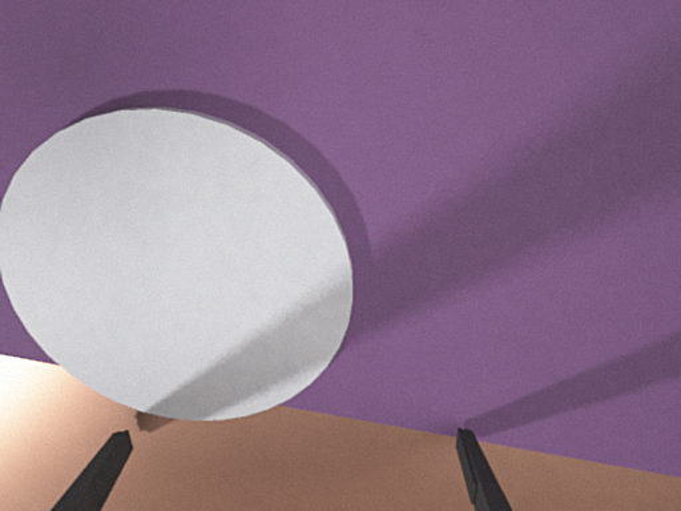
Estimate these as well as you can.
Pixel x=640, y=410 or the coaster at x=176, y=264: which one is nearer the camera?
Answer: The coaster at x=176, y=264
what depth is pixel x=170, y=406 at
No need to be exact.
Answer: 138 mm
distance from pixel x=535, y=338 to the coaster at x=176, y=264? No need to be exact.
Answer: 101 mm
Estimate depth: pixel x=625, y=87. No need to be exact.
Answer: 101 mm
